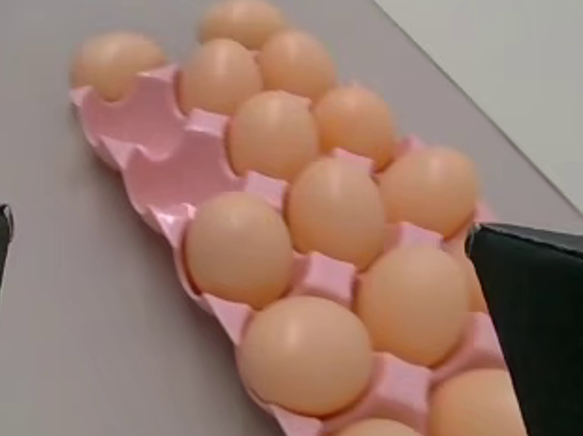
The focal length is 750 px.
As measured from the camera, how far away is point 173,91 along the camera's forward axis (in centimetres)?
34.1

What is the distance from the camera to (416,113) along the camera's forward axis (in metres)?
0.422

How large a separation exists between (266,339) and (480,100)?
0.826 feet

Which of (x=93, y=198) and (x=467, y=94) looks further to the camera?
(x=467, y=94)

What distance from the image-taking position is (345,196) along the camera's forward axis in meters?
0.293

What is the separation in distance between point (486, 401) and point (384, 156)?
0.125 m

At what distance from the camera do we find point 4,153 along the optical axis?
32.7 cm

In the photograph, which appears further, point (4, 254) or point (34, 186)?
point (34, 186)

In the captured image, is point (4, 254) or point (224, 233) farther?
point (224, 233)

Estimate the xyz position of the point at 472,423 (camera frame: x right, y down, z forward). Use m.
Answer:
(0.057, 0.066, 0.250)

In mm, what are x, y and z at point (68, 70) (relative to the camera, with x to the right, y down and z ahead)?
(-117, -77, 379)

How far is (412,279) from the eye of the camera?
274 mm

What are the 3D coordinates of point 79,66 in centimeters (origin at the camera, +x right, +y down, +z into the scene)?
(-10.0, -7.2, 34.4)

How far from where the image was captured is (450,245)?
1.032 ft

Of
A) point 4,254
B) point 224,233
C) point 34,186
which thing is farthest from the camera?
point 34,186

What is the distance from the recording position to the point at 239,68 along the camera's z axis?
1.141ft

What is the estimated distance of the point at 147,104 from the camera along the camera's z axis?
0.339 m

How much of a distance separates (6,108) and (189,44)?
0.118m

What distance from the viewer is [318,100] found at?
0.365 meters

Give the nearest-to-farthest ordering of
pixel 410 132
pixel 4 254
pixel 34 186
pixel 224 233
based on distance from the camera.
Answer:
pixel 4 254 < pixel 224 233 < pixel 34 186 < pixel 410 132

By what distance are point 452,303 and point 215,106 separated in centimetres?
13.6

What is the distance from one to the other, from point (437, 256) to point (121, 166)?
0.420 feet

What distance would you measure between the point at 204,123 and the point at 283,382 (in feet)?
0.429
